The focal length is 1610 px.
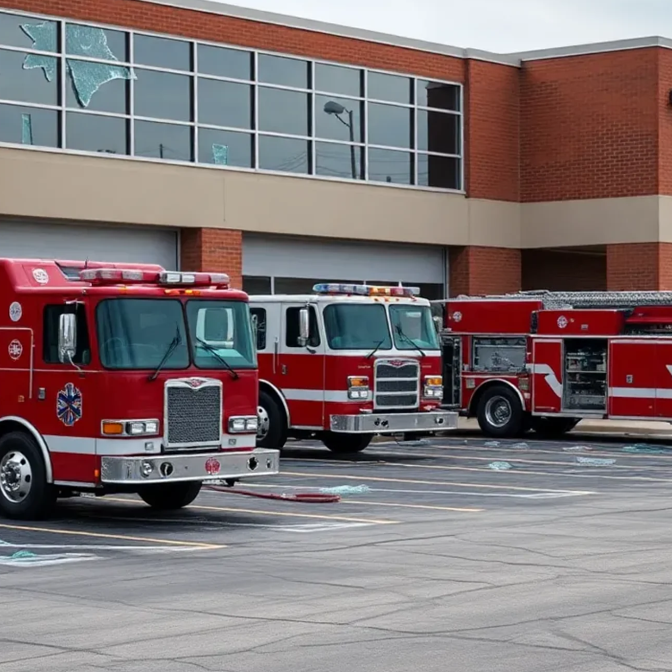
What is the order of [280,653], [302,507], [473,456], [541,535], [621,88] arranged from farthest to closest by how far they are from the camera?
[621,88] > [473,456] > [302,507] > [541,535] > [280,653]

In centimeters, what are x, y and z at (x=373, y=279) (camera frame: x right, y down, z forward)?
(85, -127, 3633)

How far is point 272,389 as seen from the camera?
80.9 ft

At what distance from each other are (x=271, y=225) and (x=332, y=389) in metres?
9.79

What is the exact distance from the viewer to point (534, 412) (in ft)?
98.8

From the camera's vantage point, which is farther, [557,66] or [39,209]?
[557,66]

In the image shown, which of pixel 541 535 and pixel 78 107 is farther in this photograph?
pixel 78 107

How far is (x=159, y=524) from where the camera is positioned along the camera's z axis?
53.3ft

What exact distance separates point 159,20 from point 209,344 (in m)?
15.9

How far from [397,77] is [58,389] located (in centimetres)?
2156

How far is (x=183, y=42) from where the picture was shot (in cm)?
3189

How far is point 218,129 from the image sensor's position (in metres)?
32.5

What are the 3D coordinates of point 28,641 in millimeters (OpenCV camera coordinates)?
(-1842, 1830, 9649)

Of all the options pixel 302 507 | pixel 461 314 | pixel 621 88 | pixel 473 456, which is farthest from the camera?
pixel 621 88

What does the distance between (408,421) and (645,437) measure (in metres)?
8.25

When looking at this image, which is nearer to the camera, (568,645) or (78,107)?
(568,645)

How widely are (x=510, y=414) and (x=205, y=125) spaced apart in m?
8.36

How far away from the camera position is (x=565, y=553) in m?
13.6

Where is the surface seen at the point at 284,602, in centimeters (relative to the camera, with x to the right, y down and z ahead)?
(-35, 183, 1102)

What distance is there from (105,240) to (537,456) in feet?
32.2

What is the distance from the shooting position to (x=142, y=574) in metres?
12.5

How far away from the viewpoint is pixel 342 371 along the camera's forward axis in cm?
2387

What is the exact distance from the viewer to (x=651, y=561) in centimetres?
1298
